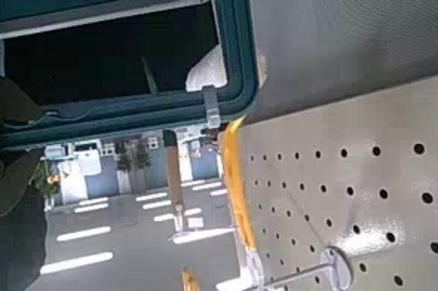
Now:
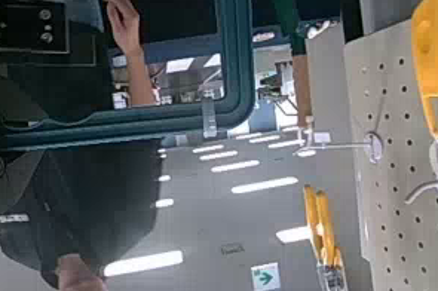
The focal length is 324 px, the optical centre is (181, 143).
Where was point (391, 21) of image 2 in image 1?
[253, 117]
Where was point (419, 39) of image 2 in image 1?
[227, 162]
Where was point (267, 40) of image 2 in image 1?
hidden
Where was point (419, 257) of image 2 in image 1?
out of view
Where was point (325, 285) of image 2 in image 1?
out of view
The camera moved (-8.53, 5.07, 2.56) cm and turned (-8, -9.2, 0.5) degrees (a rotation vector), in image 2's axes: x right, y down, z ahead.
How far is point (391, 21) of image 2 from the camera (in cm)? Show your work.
Match in image 1: (253, 117)
Lens distortion: small
With the camera's turn undone = (253, 117) rotated by (8, 9.2, -0.5) degrees = (312, 67)
Parallax in x = 312 - 391 = -79 px
Pixels from centre = 312 - 181 = 131 px
Depth = (focal length * move right - pixels from centre * move ahead) / parallax = (324 * (-8.53) - 131 * 2.56) / (-79) = (-2763.72 - 335.36) / (-79) = -3099.08 / (-79) = 39.2 cm
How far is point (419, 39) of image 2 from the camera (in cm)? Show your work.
Match in image 1: (227, 162)
Lens distortion: small
With the camera's turn undone = (227, 162) rotated by (8, 9.2, -0.5) degrees = (282, 116)
Parallax in x = 282 - 419 = -137 px
Pixels from centre = 282 - 181 = 101 px
Depth = (focal length * move right - pixels from centre * move ahead) / parallax = (324 * (-8.53) - 101 * 2.56) / (-137) = (-2763.72 - 258.56) / (-137) = -3022.28 / (-137) = 22.1 cm
